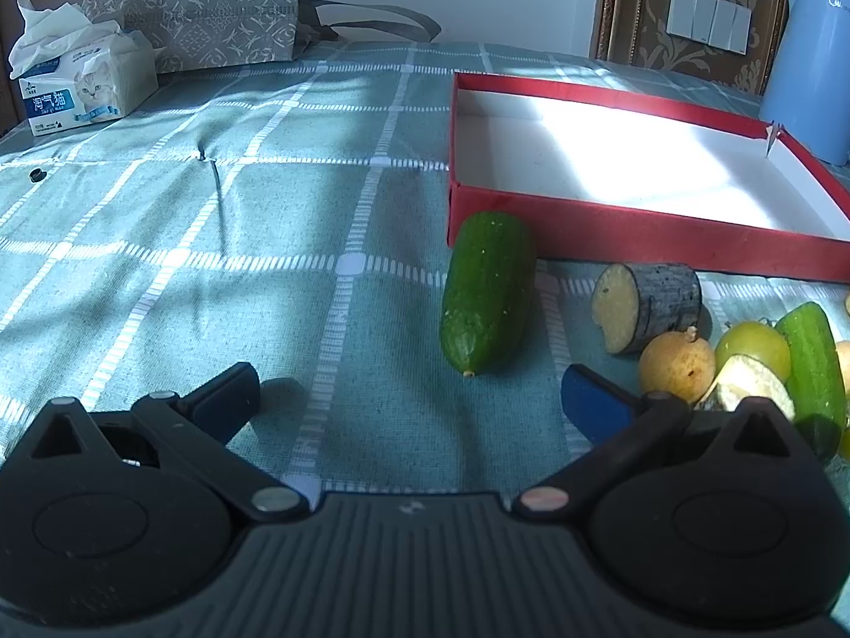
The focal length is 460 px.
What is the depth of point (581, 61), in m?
0.557
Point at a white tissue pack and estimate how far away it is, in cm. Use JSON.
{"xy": [85, 85], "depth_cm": 33.0}
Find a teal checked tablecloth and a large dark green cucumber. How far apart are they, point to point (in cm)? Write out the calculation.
Teal checked tablecloth: at (180, 248), depth: about 21.2 cm
Large dark green cucumber: at (488, 292), depth: about 15.5 cm
Gap in the image plane: about 14.5 cm
Depth gap = 21.2 - 15.5 = 5.7 cm
Total distance = sqrt(gap in the image plane^2 + depth gap^2) = sqrt(14.5^2 + 5.7^2) = 15.6 cm
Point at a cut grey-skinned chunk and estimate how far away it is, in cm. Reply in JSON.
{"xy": [650, 304], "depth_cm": 14.9}
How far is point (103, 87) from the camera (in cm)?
33.8
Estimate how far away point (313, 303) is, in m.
0.185
